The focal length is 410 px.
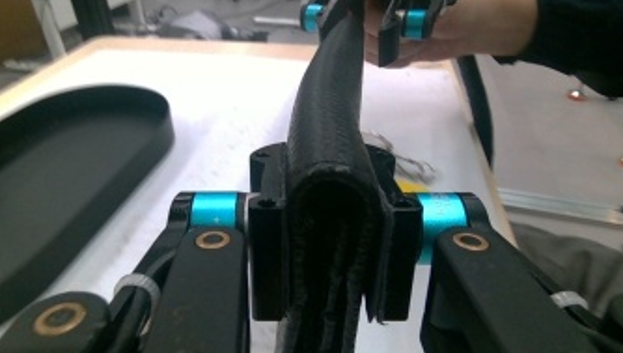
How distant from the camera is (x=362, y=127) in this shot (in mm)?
411

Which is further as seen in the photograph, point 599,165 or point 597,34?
point 599,165

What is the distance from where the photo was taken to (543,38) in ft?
1.123

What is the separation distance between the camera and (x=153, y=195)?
1.050 ft

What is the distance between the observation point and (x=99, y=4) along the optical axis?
1.230m

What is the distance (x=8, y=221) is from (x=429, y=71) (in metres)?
0.472

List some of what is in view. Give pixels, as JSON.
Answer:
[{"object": "folded pouch", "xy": [327, 137]}]

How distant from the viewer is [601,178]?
1.553 meters

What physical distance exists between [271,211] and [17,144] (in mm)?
393

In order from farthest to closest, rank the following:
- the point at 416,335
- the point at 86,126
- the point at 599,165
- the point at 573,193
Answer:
the point at 599,165, the point at 573,193, the point at 86,126, the point at 416,335

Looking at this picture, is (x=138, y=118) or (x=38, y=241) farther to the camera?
(x=138, y=118)

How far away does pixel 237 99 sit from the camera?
17.92 inches

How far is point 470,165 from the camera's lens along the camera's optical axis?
0.362 metres

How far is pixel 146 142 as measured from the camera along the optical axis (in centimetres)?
32.6

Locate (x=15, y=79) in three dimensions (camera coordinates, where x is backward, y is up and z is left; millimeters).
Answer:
(-1984, 505, 1536)

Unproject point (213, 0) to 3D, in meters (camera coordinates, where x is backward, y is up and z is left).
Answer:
(-3.237, 1.431, 0.801)

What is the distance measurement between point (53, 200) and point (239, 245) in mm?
306

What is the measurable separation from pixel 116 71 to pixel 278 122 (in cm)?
26.4
